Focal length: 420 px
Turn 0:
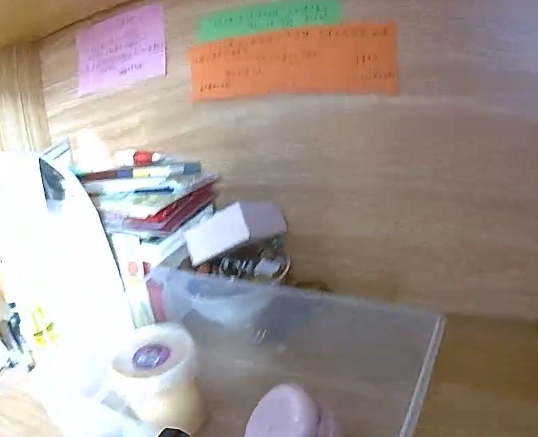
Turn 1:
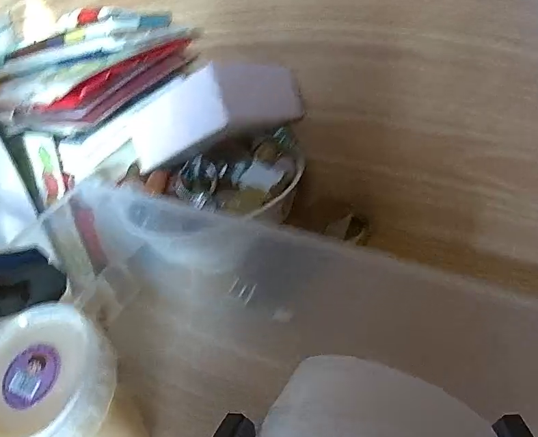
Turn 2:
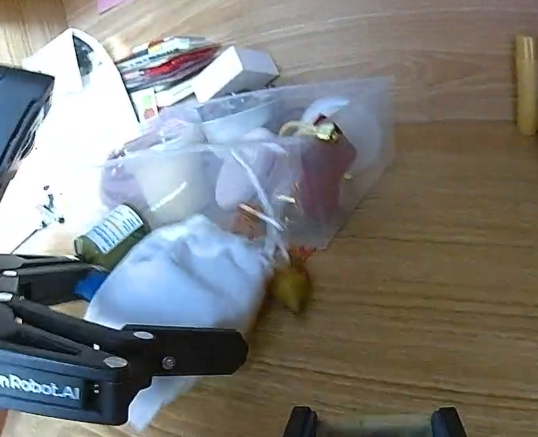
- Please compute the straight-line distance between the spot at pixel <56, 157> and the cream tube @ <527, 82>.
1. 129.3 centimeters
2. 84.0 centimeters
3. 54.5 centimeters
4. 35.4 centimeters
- 3
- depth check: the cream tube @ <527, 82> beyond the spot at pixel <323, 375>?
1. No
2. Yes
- 2
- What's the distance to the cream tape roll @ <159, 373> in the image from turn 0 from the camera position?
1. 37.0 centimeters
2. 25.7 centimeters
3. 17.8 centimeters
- 2
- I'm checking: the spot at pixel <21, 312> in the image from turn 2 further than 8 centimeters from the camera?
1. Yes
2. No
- 1
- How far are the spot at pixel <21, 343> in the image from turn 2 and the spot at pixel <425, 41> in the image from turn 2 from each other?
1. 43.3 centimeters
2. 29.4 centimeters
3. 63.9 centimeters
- 1
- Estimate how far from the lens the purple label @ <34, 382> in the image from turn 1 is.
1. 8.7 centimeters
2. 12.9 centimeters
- 2
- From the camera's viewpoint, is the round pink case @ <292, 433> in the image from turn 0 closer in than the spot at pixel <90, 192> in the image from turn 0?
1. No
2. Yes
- 2
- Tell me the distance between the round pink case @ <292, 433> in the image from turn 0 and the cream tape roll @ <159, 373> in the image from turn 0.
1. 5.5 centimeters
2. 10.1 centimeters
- 2
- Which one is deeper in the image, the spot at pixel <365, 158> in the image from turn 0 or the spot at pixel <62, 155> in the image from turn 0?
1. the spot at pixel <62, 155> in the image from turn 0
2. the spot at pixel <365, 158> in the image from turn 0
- 1
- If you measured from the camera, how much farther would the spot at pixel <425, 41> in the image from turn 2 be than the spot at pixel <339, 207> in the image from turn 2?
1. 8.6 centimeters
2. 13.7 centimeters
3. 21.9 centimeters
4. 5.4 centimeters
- 2
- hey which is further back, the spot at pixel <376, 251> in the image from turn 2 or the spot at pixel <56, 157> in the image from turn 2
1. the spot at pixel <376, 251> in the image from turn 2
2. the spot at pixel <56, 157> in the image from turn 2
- 2
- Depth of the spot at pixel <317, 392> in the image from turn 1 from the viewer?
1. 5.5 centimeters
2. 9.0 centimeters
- 2
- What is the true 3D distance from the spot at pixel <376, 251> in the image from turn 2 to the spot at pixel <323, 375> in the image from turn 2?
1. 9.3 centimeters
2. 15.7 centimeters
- 1
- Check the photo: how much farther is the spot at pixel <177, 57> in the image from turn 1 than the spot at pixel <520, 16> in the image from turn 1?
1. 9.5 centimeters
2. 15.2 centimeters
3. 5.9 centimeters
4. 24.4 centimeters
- 1
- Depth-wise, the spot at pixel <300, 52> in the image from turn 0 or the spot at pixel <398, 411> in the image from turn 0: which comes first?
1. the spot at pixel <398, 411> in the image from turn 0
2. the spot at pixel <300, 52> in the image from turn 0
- 1
